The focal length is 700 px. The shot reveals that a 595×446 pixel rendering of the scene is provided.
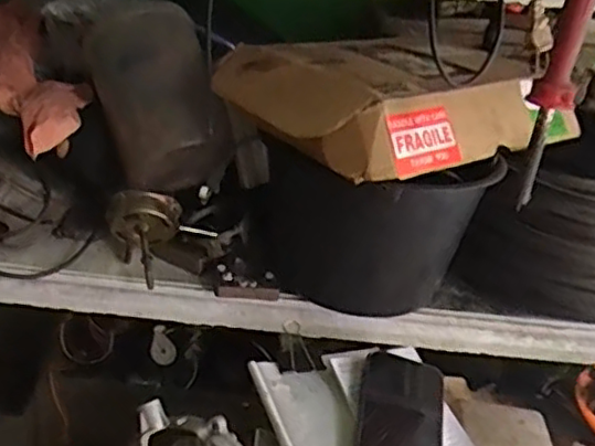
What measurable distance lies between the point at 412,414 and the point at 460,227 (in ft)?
1.642

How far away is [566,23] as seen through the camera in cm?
48.1

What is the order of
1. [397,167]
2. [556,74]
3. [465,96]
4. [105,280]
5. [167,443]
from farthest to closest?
[105,280] → [465,96] → [397,167] → [556,74] → [167,443]

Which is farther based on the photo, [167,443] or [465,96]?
[465,96]

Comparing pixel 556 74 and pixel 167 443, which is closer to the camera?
pixel 167 443

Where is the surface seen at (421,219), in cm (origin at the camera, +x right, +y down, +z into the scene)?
(11.5, -0.3, 67.8)

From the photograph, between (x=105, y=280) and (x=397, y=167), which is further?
(x=105, y=280)

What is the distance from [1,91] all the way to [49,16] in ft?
0.444

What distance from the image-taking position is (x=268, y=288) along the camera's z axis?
77.3cm

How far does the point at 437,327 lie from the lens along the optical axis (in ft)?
2.659

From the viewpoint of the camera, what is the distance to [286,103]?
636mm

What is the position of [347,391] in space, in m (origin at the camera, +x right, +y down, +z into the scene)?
(0.048, 0.166, 0.690)

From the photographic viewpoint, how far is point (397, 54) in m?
0.750

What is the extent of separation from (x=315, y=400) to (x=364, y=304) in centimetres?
12.9

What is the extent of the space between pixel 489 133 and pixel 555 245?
200 mm

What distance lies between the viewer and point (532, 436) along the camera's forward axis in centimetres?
70.1

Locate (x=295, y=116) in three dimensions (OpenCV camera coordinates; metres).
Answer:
(-0.003, -0.094, 0.626)

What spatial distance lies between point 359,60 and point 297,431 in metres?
0.365

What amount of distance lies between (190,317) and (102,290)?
105 millimetres

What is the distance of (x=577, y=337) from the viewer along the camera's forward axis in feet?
2.697

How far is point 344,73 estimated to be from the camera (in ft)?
2.176

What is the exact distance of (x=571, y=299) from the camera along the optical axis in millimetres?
814

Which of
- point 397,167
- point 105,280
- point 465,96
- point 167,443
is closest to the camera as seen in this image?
point 167,443
